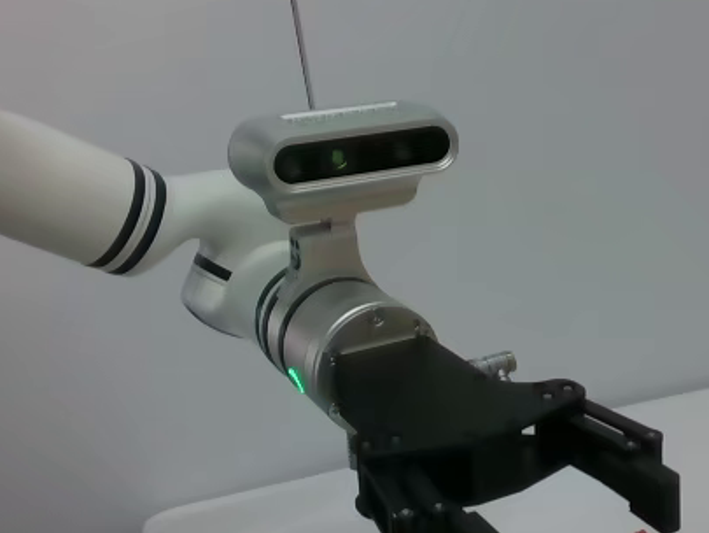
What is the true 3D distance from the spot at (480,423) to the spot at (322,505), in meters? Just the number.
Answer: 0.443
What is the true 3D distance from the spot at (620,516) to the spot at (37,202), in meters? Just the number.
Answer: 0.398
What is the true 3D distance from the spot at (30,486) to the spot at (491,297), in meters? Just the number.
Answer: 0.393
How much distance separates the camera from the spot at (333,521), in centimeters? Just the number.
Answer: 75.4
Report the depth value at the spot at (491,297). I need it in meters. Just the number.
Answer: 0.899
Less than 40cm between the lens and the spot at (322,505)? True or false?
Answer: false
